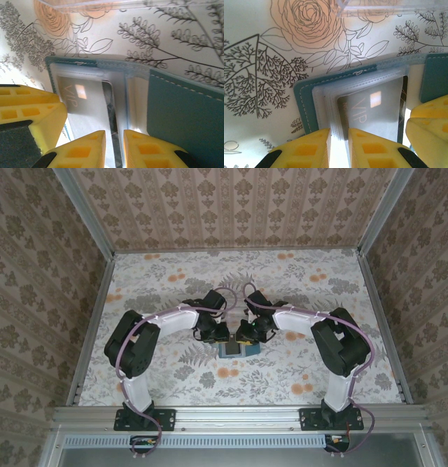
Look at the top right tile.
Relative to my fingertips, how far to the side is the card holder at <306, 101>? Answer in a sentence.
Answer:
To be in line with the card holder at <306, 101>, the fingertips should slide 0.8 inches left.
